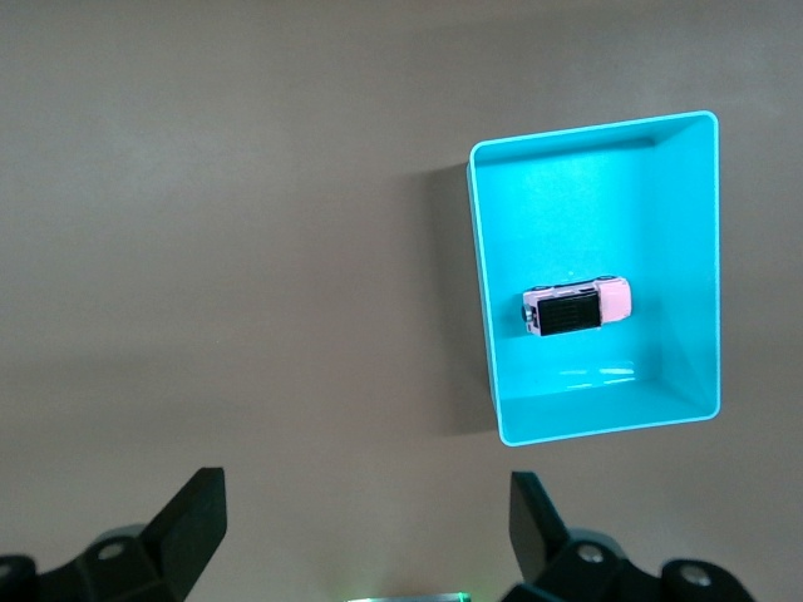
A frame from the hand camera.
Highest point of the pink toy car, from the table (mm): 50
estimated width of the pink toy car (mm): 58
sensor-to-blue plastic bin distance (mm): 574
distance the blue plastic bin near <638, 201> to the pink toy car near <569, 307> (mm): 158
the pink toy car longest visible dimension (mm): 125
